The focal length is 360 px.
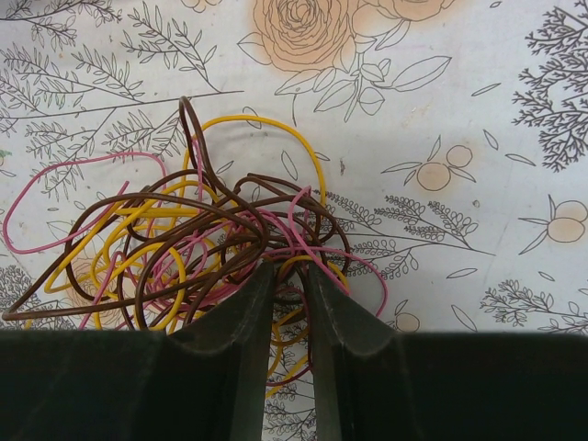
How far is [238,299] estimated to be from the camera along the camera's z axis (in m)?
0.101

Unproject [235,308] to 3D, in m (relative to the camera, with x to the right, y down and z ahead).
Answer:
(-0.015, 0.022, 0.094)

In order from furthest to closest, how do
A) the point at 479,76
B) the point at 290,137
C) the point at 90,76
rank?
1. the point at 90,76
2. the point at 290,137
3. the point at 479,76

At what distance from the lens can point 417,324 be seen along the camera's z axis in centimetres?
14.6

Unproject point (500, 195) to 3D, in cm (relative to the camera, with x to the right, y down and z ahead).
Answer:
(7.3, -1.0, 12.7)

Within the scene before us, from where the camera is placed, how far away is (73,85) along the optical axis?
0.553 feet

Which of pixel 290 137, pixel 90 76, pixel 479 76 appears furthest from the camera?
pixel 90 76

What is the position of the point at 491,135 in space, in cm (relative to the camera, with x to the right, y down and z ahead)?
(6.8, -3.1, 12.4)

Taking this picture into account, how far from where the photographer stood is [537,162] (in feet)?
0.399

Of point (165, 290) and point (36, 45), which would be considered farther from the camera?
point (36, 45)

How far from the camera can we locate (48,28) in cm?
16.6

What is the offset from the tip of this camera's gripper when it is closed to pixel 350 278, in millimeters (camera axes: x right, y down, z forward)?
(25, 3, 1)

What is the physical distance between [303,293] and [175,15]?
4.99 inches

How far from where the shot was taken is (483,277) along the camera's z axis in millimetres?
135

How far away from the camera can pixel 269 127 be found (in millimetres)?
146

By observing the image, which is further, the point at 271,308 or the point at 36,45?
the point at 36,45

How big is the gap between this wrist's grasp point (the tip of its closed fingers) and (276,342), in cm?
3.8

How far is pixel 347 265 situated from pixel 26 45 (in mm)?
184

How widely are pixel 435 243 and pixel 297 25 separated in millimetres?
97

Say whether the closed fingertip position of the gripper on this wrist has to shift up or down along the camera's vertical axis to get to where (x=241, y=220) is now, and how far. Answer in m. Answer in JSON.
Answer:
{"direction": "up", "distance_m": 0.020}

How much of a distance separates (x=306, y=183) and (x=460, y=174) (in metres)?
0.058

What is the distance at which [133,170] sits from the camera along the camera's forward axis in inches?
6.66

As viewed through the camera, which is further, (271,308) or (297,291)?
(297,291)

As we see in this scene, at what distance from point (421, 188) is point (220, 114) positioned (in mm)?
87

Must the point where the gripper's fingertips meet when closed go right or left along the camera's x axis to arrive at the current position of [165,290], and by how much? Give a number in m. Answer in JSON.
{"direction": "left", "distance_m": 0.048}

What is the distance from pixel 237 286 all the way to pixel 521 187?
4.39 inches

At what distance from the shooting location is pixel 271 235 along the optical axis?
0.145 meters
